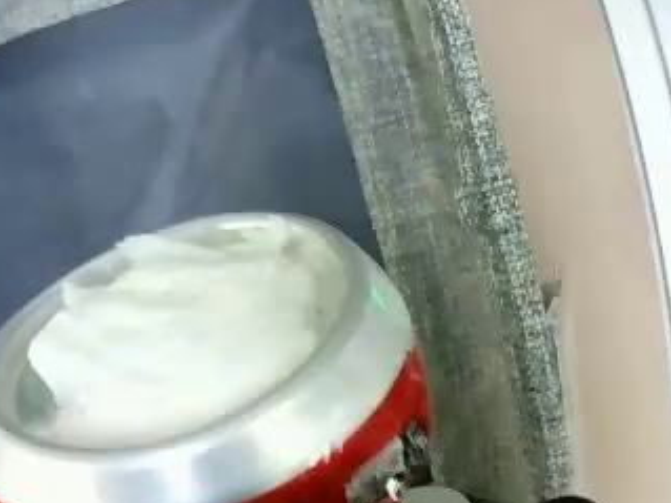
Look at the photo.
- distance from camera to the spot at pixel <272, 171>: 26.6 centimetres
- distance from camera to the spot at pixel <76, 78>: 25.9 centimetres
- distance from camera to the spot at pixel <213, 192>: 26.6 centimetres
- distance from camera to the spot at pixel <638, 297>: 28.3 centimetres
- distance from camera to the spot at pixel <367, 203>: 26.8 centimetres
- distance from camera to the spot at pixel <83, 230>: 26.5 centimetres
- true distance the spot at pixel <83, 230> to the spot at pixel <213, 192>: 5.0 centimetres
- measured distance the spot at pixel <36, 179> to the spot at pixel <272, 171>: 8.6 centimetres
